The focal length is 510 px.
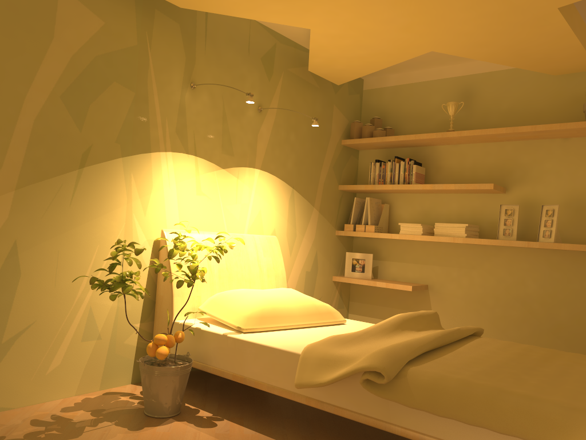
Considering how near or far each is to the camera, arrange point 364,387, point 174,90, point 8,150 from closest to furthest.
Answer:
1. point 364,387
2. point 8,150
3. point 174,90

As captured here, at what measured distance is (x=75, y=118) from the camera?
2582 mm

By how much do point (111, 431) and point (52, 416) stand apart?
0.34 metres

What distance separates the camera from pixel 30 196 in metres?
2.42

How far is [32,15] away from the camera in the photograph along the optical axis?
7.88ft

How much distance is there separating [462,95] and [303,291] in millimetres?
2053

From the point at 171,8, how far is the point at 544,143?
2752 millimetres

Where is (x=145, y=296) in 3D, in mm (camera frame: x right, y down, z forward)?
(-856, 444, 2946)

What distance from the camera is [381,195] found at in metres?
4.54

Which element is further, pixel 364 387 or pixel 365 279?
pixel 365 279

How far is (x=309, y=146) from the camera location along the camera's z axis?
4.12 metres

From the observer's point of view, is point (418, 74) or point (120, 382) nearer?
point (120, 382)

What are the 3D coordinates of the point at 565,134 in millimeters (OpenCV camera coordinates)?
(1893, -594, 3523)

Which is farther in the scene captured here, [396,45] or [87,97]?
[396,45]

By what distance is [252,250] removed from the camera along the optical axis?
3.48 meters

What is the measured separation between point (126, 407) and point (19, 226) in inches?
40.2

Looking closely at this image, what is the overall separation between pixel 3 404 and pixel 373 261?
3047 millimetres

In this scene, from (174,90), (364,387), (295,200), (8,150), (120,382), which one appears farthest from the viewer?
(295,200)

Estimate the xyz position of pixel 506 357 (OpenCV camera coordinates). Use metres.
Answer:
(0.96, 0.62, 2.27)

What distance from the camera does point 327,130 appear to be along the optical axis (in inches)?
169

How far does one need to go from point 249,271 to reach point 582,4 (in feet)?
8.59

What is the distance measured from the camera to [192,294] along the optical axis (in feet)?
9.75

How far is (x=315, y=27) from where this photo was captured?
3.03m
